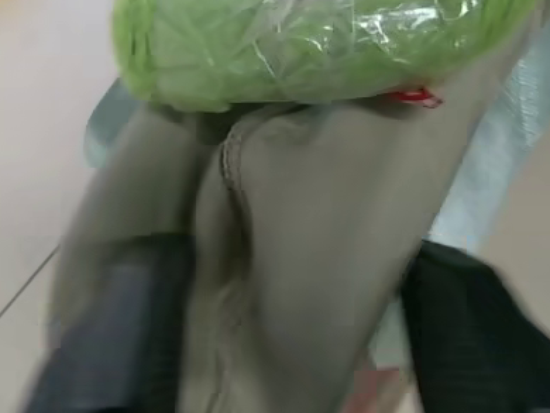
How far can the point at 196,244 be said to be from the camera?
4.13 inches

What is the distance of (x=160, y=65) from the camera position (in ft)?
0.323

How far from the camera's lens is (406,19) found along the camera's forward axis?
0.078 m

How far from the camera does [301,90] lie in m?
0.087

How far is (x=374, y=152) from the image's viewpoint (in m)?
0.088

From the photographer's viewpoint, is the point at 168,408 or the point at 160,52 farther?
the point at 160,52

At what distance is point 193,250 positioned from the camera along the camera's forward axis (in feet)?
0.341

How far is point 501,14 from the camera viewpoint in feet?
0.263

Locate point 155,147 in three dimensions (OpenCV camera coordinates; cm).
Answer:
(-2.3, -1.2, 10.9)

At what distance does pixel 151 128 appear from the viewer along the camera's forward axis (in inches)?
4.30

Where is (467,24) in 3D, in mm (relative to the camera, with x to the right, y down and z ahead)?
(26, -25, 79)

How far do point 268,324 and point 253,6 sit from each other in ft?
0.171

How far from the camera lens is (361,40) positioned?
8.0 centimetres

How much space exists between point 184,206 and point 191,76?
25mm

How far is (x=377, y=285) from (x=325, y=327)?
0.010 m

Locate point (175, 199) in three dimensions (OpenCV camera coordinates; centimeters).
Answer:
(-1.9, -0.1, 10.7)

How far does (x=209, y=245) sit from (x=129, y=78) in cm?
3.5

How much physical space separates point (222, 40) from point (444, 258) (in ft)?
0.164

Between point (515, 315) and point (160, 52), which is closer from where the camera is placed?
point (515, 315)
